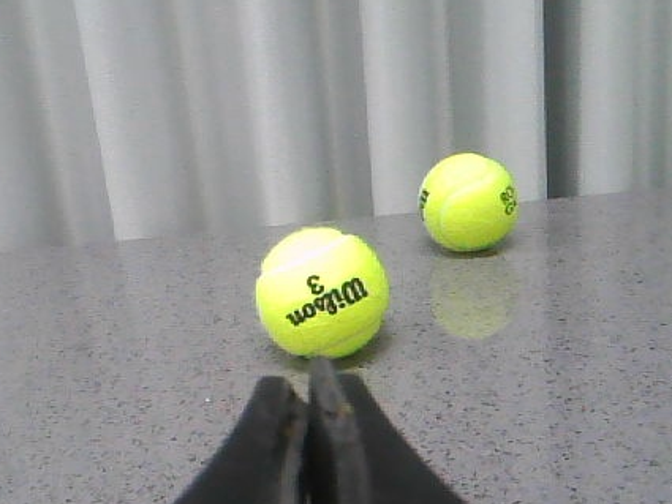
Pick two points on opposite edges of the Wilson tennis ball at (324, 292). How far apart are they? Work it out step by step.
Real size ~ 6.7 cm
Opposite edges: (256, 292), (389, 292)
Size in the image = 389 - 256 = 133 px
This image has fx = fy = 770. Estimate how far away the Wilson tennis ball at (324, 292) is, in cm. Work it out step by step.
Depth = focal length * real size / size in the image = 770 * 6.7 / 133 = 38.8 cm
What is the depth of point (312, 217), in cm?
68.3
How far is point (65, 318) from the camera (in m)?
0.505
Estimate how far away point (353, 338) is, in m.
0.384
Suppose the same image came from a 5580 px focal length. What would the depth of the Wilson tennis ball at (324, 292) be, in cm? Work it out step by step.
Depth = focal length * real size / size in the image = 5580 * 6.7 / 133 = 281.1 cm
